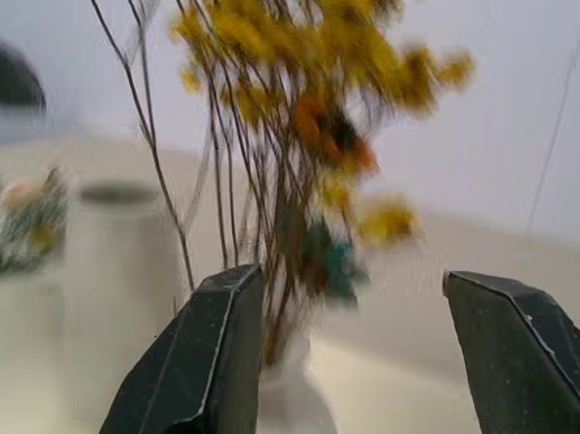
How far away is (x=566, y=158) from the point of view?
633 millimetres

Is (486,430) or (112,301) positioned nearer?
(486,430)

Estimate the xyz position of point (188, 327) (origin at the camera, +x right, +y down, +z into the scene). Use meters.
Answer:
(-0.014, 0.016, 0.072)

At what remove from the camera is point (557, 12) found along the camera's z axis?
0.602 m

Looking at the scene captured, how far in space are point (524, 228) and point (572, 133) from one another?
13.4cm

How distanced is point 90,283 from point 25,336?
0.546ft

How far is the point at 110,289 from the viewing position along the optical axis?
292mm

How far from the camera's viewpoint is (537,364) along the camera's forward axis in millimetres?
67

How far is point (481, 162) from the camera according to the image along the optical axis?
0.670 m

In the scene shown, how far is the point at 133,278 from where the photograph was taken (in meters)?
0.296

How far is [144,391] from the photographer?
0.211ft

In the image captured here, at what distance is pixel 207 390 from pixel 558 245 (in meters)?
0.701

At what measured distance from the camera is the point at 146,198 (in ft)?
1.035

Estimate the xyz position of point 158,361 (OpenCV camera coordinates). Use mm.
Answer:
(-17, 19, 68)

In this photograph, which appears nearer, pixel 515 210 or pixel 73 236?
pixel 73 236

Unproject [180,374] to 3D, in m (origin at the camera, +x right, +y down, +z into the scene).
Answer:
(-0.014, 0.020, 0.065)

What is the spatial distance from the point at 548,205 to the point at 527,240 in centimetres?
5.5

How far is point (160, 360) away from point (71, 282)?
0.819ft

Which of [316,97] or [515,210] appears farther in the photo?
[515,210]

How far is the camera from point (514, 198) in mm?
665

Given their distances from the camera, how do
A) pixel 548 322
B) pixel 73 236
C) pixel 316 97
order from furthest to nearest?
pixel 73 236 > pixel 316 97 > pixel 548 322

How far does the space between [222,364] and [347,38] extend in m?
0.107

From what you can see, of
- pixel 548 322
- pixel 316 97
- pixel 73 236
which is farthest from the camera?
pixel 73 236
